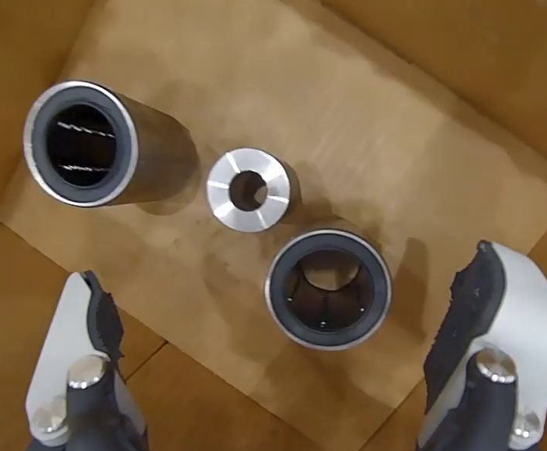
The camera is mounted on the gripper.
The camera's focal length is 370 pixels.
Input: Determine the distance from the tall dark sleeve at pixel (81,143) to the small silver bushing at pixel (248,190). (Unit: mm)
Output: 82
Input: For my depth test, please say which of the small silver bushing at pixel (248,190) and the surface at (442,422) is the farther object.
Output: small silver bushing at pixel (248,190)
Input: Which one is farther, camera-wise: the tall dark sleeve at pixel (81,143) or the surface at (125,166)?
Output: tall dark sleeve at pixel (81,143)
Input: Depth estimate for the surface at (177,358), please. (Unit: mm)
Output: 227
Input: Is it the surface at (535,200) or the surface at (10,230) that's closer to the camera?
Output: surface at (535,200)
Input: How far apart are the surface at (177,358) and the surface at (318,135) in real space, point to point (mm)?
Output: 159
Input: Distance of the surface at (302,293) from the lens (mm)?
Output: 183
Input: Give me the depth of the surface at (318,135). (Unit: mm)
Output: 206
